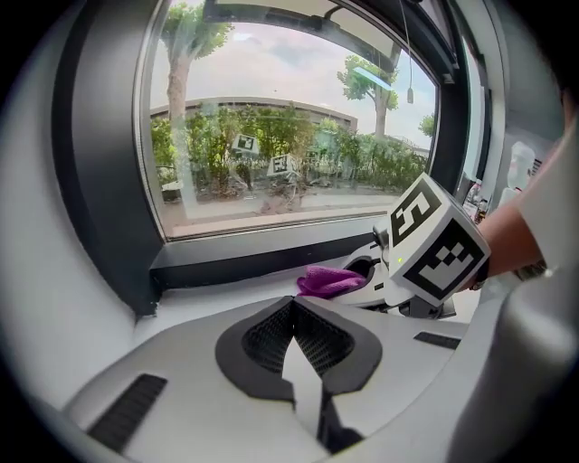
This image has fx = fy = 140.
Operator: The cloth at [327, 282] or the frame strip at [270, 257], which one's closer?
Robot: the cloth
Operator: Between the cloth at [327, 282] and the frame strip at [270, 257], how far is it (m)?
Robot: 0.099 m
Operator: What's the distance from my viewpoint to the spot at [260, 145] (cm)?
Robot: 22.8 cm
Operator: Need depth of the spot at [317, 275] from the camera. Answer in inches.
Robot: 6.8 in
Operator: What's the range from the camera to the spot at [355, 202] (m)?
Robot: 0.360 m
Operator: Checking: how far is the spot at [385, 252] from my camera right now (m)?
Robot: 0.124 m
